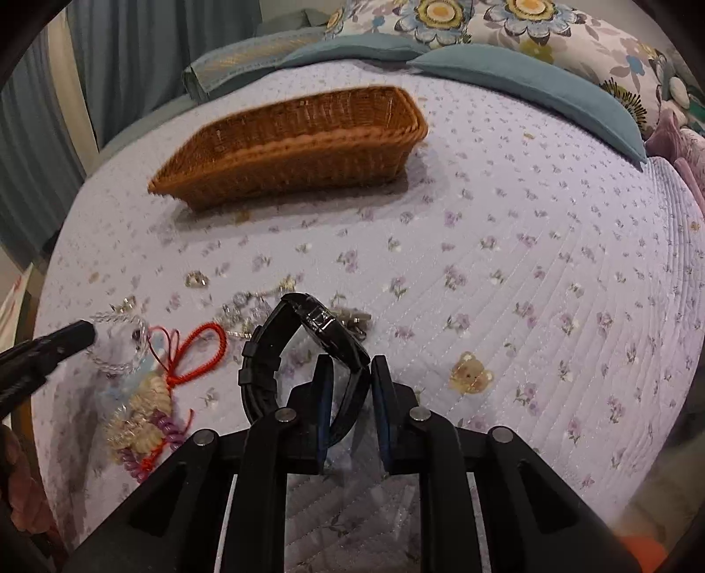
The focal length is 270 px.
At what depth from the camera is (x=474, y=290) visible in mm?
159

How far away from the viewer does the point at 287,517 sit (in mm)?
92

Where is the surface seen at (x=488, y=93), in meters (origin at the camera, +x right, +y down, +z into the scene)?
(0.313, -0.455, 0.431)

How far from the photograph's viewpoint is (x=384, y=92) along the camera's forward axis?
278 mm

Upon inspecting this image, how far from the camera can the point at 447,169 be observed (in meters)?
0.249

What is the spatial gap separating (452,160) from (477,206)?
0.091m

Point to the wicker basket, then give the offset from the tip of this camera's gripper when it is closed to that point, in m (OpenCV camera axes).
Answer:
[291, 146], offset (-0.049, -0.155, 0.062)

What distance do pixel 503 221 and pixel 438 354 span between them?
13.6 cm

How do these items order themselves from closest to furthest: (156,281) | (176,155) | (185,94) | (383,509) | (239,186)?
(383,509) < (156,281) < (239,186) < (176,155) < (185,94)

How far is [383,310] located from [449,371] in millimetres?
54

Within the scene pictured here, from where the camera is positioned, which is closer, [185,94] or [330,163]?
[330,163]

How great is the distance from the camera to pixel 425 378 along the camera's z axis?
0.431 ft

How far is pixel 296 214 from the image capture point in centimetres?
23.2

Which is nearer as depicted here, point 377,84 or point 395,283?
point 395,283

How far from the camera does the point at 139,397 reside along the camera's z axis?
12.4 centimetres

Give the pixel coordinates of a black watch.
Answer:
[309,340]

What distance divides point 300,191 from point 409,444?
0.804ft

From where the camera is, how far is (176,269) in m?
0.208

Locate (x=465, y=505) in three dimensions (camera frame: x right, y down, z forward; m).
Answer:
(0.026, 0.047, 0.043)
